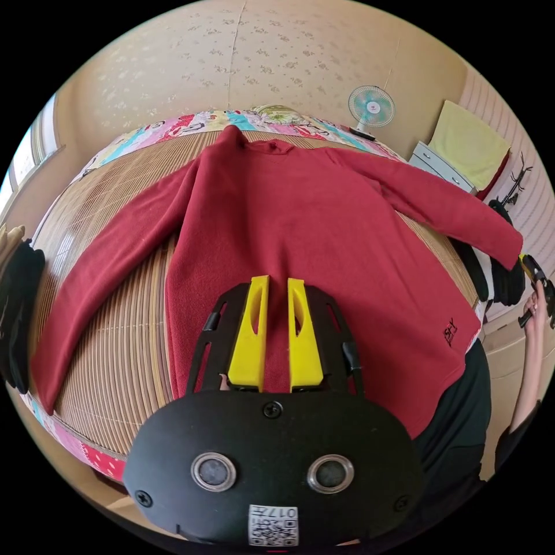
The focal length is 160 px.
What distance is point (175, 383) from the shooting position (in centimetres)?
14.3

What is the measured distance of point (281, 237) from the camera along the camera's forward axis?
28.0 cm

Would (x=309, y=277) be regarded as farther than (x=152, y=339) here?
Yes

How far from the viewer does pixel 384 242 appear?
329mm

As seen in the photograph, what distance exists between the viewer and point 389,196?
17.40 inches

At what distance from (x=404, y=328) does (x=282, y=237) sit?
27.8cm

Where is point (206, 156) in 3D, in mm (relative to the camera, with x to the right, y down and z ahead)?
(-157, -269, 261)

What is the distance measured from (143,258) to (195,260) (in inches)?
4.17

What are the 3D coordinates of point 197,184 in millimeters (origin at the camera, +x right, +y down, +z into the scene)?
(-142, -170, 229)

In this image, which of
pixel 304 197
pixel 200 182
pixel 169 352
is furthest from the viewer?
pixel 304 197

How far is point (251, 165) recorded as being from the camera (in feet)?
1.278

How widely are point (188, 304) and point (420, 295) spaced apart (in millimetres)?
432

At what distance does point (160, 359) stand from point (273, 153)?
0.623 metres

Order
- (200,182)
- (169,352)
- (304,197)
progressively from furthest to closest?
1. (304,197)
2. (200,182)
3. (169,352)

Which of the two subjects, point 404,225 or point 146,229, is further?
point 404,225

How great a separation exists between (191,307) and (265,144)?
611 mm

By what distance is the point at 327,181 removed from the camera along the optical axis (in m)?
0.401

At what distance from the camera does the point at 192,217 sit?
0.204 metres

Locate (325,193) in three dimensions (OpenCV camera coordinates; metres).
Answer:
(0.115, -0.227, 0.369)

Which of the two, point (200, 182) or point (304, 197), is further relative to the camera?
point (304, 197)

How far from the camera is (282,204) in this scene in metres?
0.325

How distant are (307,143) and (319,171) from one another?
42.6 centimetres

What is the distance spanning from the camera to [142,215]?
24.1 cm
